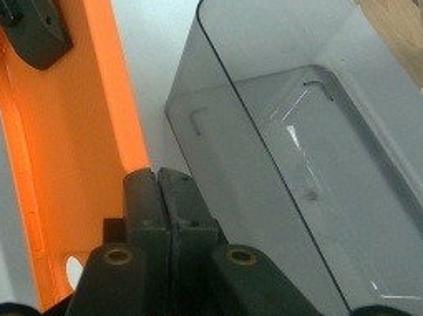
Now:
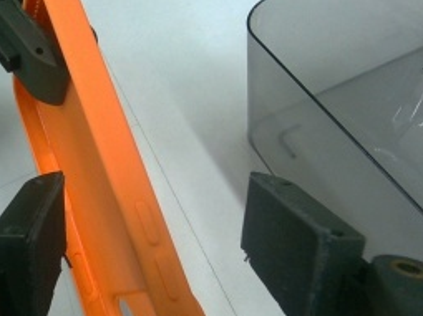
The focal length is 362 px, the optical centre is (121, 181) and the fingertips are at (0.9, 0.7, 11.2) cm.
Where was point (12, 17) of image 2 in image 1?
out of view
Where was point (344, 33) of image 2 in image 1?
[260, 39]
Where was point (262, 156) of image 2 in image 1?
[174, 128]
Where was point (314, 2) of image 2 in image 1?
[249, 6]
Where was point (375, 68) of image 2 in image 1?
[271, 73]
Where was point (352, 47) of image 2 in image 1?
[262, 51]
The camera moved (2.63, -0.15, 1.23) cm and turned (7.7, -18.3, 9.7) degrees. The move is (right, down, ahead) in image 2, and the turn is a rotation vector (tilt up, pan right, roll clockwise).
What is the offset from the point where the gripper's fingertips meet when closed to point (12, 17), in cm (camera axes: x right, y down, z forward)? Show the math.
Same point in image 1: out of view, so can't triangulate
Depth: about 12.6 cm
Right of the camera = (x - centre x) * depth / focal length = (12 - 121) * 12.6 / 362 = -3.8 cm
Down from the camera = (y - centre y) * depth / focal length = (17 - 181) * 12.6 / 362 = -5.7 cm
Offset = (right, down, depth) - fingertips = (-3.8, -5.7, 12.6) - (0.9, 0.7, 11.2) = (-4.7, -6.4, 1.4) cm
Is that point where the fingertips would close? no
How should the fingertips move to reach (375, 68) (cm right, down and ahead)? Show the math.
Same point in image 1: (271, 73)
Lens distortion: small, but the point shifts too little to triangulate reliably
Depth: about 25.8 cm
Right of the camera: about 18.3 cm
Down from the camera: about -8.1 cm
Offset = (right, down, depth) - fingertips = (18.3, -8.1, 25.8) - (0.9, 0.7, 11.2) = (17.4, -8.8, 14.6) cm
Is that point where the fingertips would close? no
